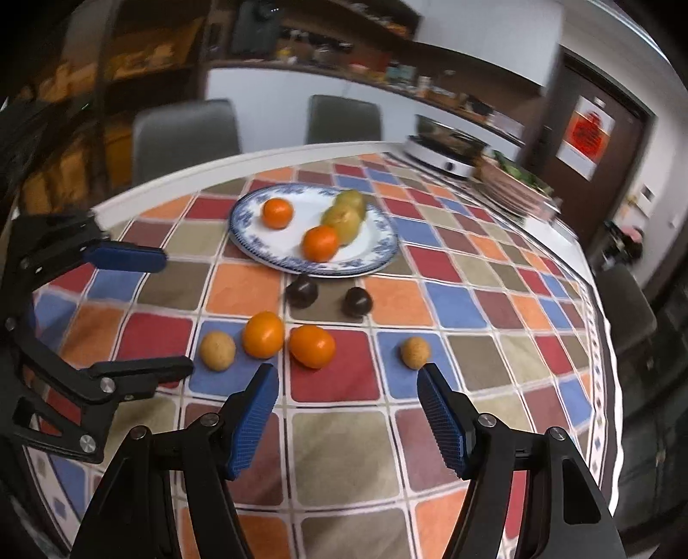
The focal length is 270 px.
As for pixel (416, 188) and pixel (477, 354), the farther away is pixel (416, 188).
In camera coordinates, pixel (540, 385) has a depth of 23.3 centimeters.
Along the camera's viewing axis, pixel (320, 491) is 13.5 centimeters out.
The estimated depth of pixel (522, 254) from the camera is 46.2 centimeters.
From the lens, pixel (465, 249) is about 39.5 centimeters away.
